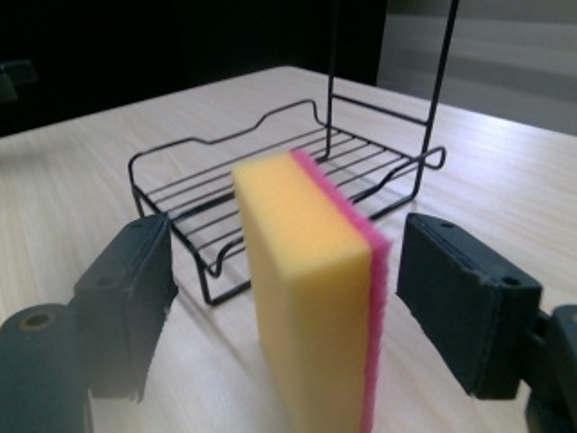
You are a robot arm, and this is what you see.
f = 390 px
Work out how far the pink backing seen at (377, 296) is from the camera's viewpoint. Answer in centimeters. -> 11.5 centimeters
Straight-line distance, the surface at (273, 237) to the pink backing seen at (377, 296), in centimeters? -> 3.4 centimeters
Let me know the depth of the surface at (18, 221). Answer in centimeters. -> 32.5 centimeters
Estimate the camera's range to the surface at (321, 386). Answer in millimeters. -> 133 millimeters
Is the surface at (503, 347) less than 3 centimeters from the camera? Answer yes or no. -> no
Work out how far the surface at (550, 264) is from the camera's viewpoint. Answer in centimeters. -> 25.9 centimeters
